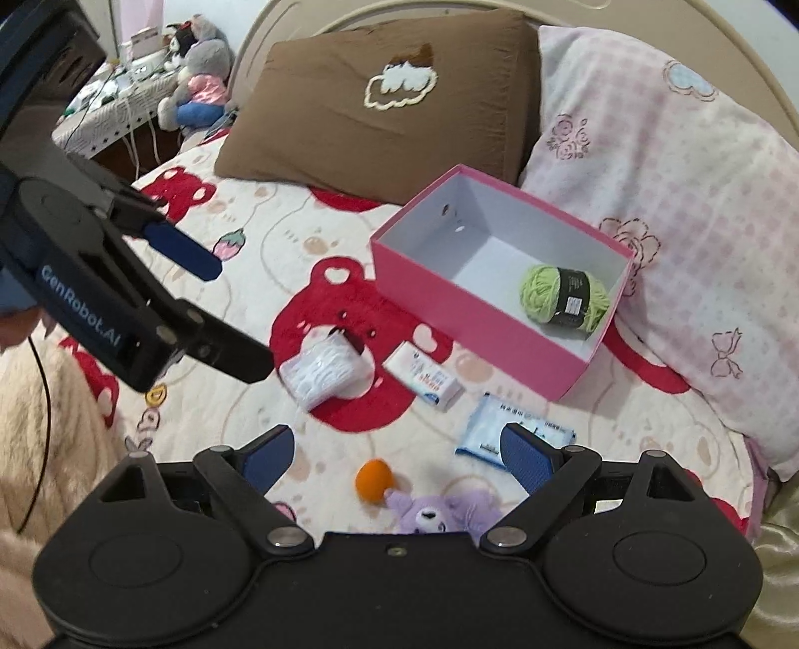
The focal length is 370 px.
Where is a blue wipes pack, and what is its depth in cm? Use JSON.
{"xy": [487, 430], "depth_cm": 39.9}
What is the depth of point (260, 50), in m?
0.750
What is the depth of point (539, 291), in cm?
43.3
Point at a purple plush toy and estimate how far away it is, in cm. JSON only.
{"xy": [440, 514], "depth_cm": 33.2}
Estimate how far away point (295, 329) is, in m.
0.492
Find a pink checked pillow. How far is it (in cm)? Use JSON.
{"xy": [674, 225], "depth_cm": 36.8}
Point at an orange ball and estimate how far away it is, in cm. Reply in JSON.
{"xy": [374, 480], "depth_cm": 34.8}
